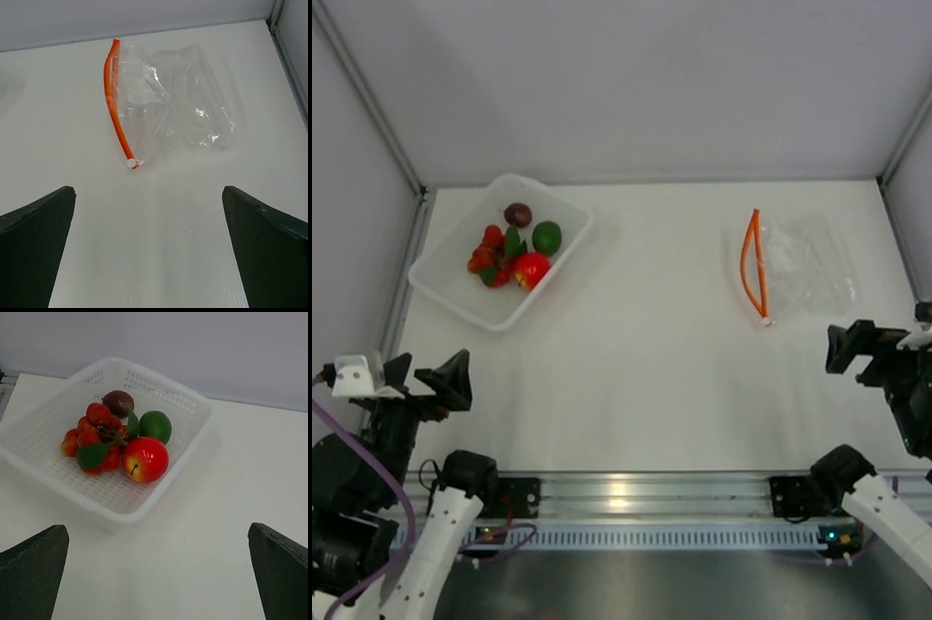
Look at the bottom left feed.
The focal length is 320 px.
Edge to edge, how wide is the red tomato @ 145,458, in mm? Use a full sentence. To grasp the red tomato @ 145,458, the gripper must open about 80 mm.
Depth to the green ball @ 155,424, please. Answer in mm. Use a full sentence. From where the picture was taken, the green ball @ 155,424 is about 603 mm away.
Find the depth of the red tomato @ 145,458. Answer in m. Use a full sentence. From where the picture was taken, the red tomato @ 145,458 is about 0.531 m away.
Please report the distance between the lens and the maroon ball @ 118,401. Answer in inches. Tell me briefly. The maroon ball @ 118,401 sits 25.3 in from the camera.
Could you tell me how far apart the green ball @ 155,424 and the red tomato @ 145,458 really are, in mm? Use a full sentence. A straight line from the green ball @ 155,424 to the red tomato @ 145,458 would be 104 mm long.
